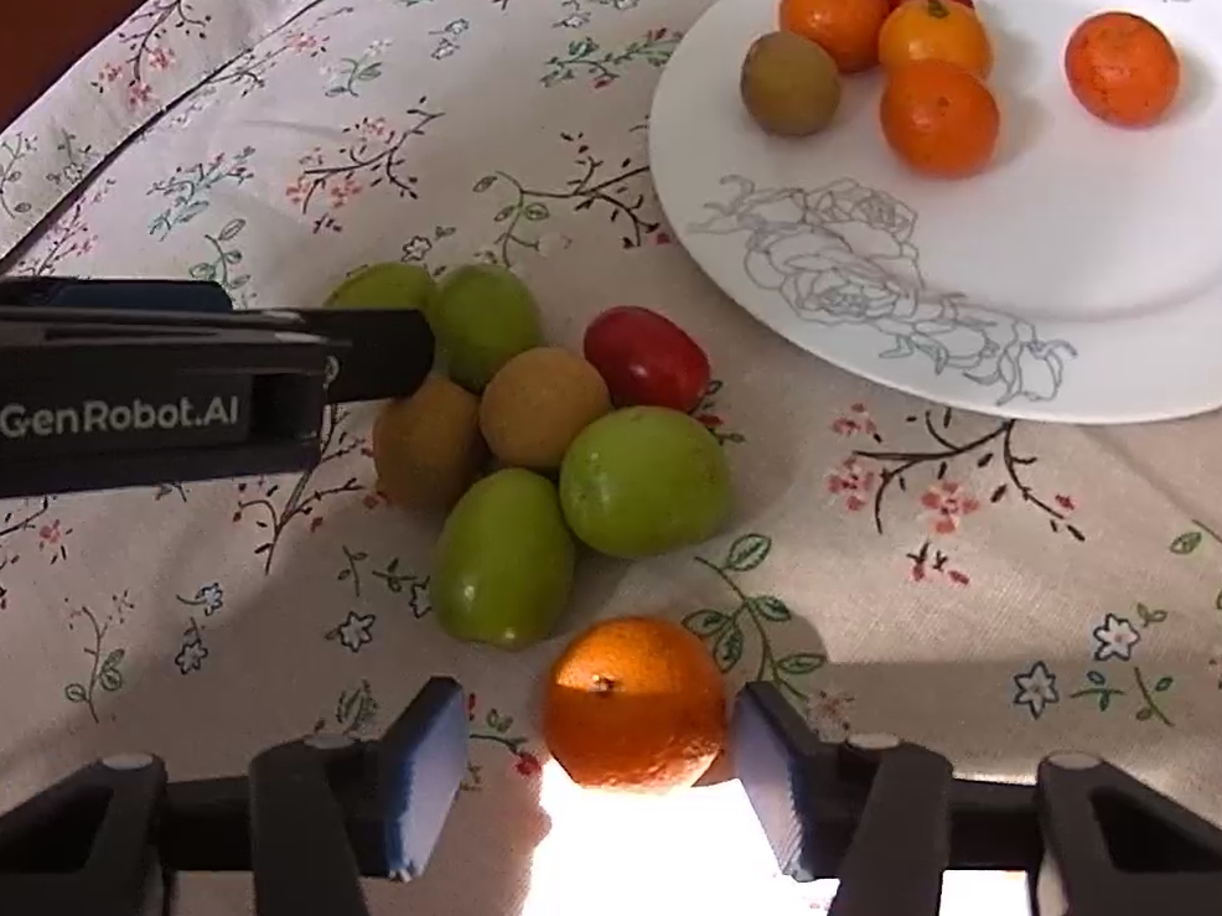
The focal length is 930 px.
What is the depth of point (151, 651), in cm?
21.4
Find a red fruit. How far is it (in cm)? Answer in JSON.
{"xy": [646, 358], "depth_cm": 19.4}
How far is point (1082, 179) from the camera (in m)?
0.202
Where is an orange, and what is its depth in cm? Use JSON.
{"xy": [632, 715], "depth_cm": 15.1}
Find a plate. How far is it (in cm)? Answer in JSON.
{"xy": [1114, 274], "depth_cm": 18.6}
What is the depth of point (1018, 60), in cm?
22.6
